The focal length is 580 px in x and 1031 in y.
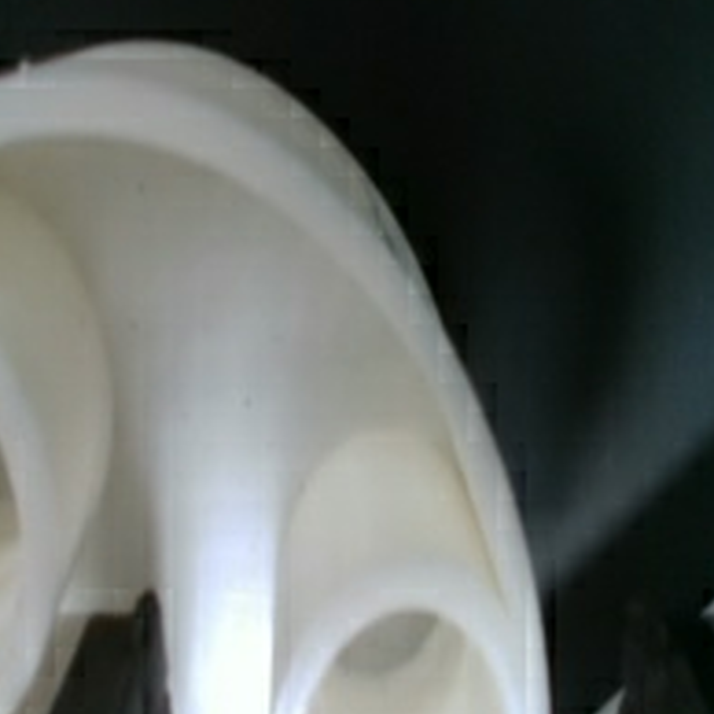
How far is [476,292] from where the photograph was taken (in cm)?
9.2

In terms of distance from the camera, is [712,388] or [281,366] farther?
[712,388]

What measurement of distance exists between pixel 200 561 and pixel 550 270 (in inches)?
2.31

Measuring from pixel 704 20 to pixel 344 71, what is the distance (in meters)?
0.06

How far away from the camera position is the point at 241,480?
0.258 ft

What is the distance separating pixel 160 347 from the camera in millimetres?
73

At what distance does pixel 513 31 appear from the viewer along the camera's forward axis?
85 mm

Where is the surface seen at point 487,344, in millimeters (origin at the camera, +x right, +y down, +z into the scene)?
(21, -1, 94)

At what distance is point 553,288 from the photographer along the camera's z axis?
9.3 cm

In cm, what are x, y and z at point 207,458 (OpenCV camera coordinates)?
(-2.0, 0.8, 7.8)

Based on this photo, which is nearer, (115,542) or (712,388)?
(115,542)

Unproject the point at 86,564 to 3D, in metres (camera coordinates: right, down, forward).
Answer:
(-0.037, 0.016, 0.079)

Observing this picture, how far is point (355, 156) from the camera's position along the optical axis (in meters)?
0.09

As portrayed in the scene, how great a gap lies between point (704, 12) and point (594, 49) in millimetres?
17

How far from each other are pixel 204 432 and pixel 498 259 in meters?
0.05

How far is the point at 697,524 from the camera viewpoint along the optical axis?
104 millimetres

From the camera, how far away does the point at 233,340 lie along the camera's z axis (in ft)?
0.24

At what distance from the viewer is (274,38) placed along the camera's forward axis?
8.2 cm

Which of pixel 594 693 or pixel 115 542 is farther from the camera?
pixel 594 693

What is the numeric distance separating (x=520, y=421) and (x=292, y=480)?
0.132ft

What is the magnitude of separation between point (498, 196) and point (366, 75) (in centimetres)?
2.3
